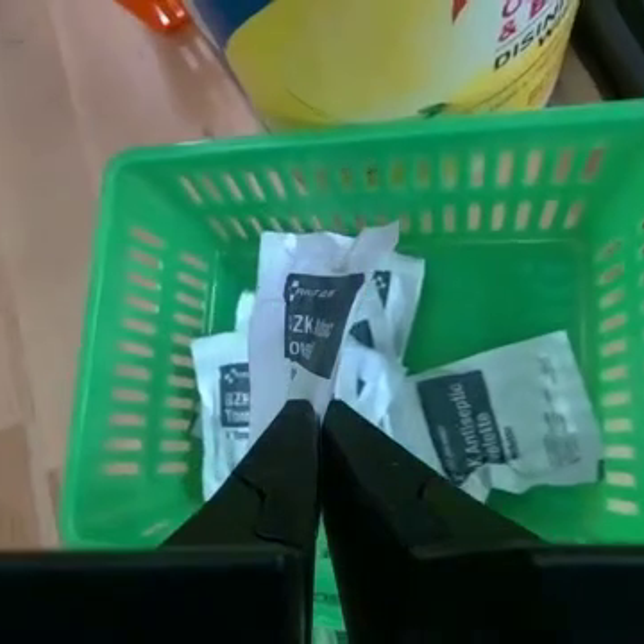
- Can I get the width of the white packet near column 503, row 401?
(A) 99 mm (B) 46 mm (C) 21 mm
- B
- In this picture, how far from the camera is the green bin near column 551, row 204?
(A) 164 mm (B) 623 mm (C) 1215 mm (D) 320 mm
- A
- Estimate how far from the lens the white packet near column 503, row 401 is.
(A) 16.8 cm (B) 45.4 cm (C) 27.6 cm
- A
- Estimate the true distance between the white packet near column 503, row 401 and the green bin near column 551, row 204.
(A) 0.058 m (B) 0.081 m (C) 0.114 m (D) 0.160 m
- A
